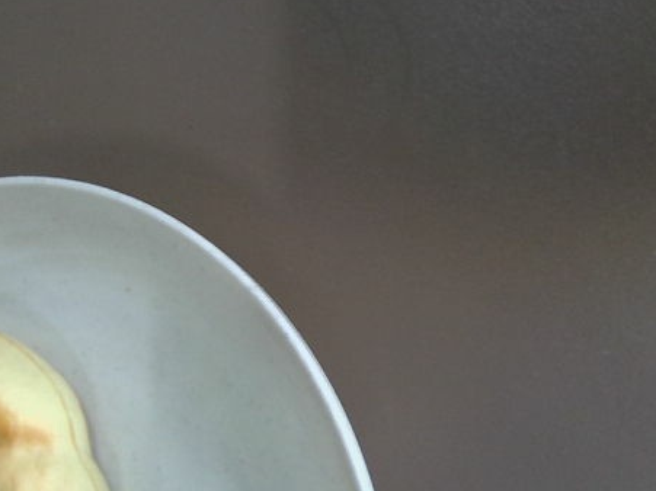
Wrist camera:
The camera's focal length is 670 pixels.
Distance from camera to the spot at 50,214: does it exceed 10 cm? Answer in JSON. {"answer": true}
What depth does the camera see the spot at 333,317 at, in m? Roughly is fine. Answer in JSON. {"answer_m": 0.18}
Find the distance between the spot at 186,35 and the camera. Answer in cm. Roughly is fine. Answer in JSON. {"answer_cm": 18}
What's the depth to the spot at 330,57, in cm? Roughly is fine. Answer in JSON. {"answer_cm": 18}
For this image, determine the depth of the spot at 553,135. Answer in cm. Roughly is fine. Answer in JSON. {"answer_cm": 16}
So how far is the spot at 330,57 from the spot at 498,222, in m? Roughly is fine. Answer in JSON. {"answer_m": 0.06}
